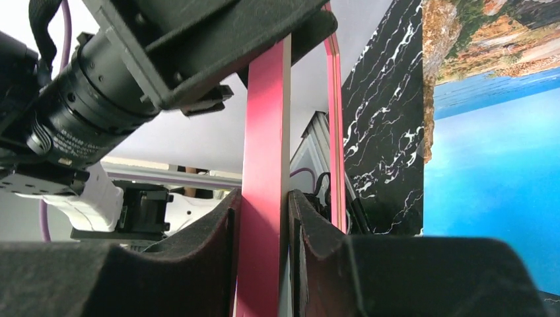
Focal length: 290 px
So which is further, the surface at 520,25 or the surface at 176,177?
surface at 176,177
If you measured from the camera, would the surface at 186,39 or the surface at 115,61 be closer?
surface at 186,39
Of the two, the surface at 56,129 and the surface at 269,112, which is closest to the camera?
surface at 269,112
